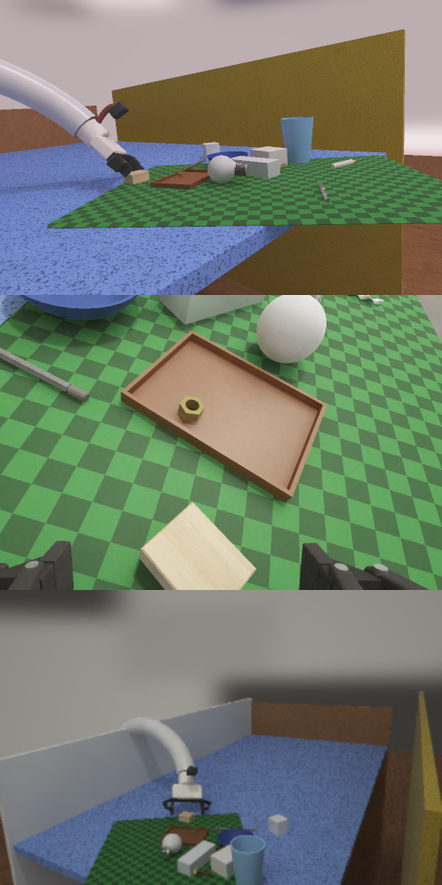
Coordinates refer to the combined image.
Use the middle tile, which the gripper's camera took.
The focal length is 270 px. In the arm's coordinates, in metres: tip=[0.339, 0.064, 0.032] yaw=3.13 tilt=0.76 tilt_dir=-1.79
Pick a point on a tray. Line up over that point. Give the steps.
Tray: pixel (232, 411)
Going straight down, the gripper lands at: (179, 572)
Error right in the image ≈ 0.039 m
Error up in the image ≈ 0.113 m
Image right, in the arm's axes = (cos(yaw), sin(yaw)) = (cos(3.13), sin(3.13)) = (-1.000, 0.012)
Image up, in the arm's axes = (-sin(yaw), cos(yaw)) = (-0.012, -1.000)
Move = error right × image right + error up × image up = 0.039 × (-1.000, 0.012) + 0.113 × (-0.012, -1.000) = (-0.040, -0.113) m
Goal = tip + move = (0.339, 0.064) + (-0.040, -0.113) = (0.299, -0.049) m
Length of the move = √((-0.040)² + (-0.113)²) = 0.120 m
Lined up already (within 0.02 m)? 0.120 ≥ 0.02, so no
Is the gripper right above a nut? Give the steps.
Nut: pixel (192, 404)
Going straight down, the gripper lands at: (179, 572)
Error right in the image ≈ 0.007 m
Error up in the image ≈ 0.113 m
Image right, in the arm's axes = (cos(yaw), sin(yaw)) = (cos(3.13), sin(3.13)) = (-1.000, 0.012)
Image up, in the arm's axes = (-sin(yaw), cos(yaw)) = (-0.012, -1.000)
Move = error right × image right + error up × image up = 0.007 × (-1.000, 0.012) + 0.113 × (-0.012, -1.000) = (-0.008, -0.113) m
Goal = tip + move = (0.339, 0.064) + (-0.008, -0.113) = (0.331, -0.049) m
Length of the move = √((-0.008)² + (-0.113)²) = 0.113 m
Lined up (within 0.02 m)? 0.113 ≥ 0.02, so no
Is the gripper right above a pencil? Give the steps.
Pencil: pixel (10, 357)
Going straight down, the gripper lands at: (179, 572)
Error right in the image ≈ -0.125 m
Error up in the image ≈ 0.134 m
Image right, in the arm's axes = (cos(yaw), sin(yaw)) = (cos(3.13), sin(3.13)) = (-1.000, 0.012)
Image up, in the arm's axes = (-sin(yaw), cos(yaw)) = (-0.012, -1.000)
Move = error right × image right + error up × image up = -0.125 × (-1.000, 0.012) + 0.134 × (-0.012, -1.000) = (0.123, -0.136) m
Goal = tip + move = (0.339, 0.064) + (0.123, -0.136) = (0.462, -0.072) m
Length of the move = √(0.123² + (-0.136)²) = 0.183 m
Lined up (within 0.02 m)? 0.183 ≥ 0.02, so no
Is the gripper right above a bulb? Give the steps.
Bulb: pixel (291, 328)
Going straight down, the gripper lands at: (179, 572)
Error right in the image ≈ 0.080 m
Error up in the image ≈ 0.173 m
Image right, in the arm's axes = (cos(yaw), sin(yaw)) = (cos(3.13), sin(3.13)) = (-1.000, 0.012)
Image up, in the arm's axes = (-sin(yaw), cos(yaw)) = (-0.012, -1.000)
Move = error right × image right + error up × image up = 0.080 × (-1.000, 0.012) + 0.173 × (-0.012, -1.000) = (-0.082, -0.172) m
Goal = tip + move = (0.339, 0.064) + (-0.082, -0.172) = (0.257, -0.108) m
Length of the move = √((-0.082)² + (-0.172)²) = 0.191 m
Lined up (within 0.02 m)? 0.191 ≥ 0.02, so no
